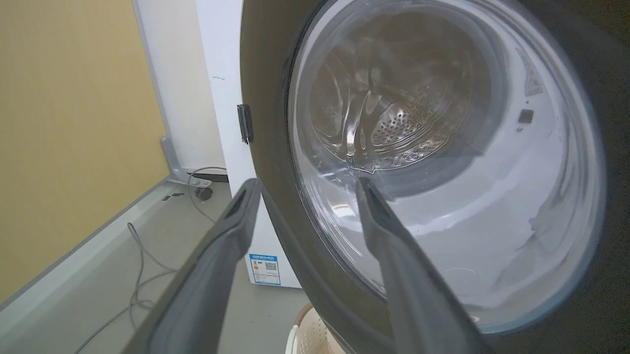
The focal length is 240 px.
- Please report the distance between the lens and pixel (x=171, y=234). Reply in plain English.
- In this image, the depth of pixel (x=171, y=234) is roughly 85.7 cm.
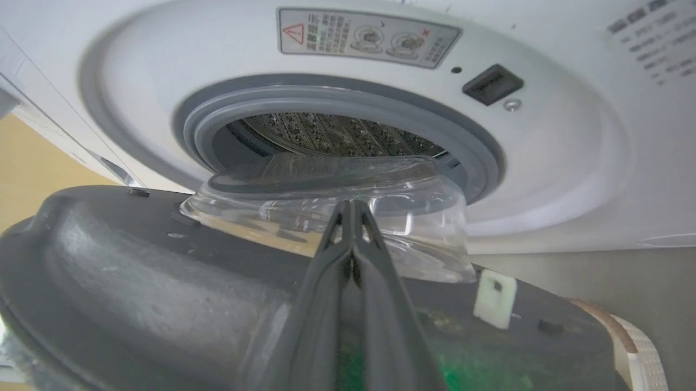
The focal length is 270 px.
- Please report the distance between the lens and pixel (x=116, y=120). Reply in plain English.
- In this image, the depth of pixel (x=116, y=120) is roughly 21.9 cm.
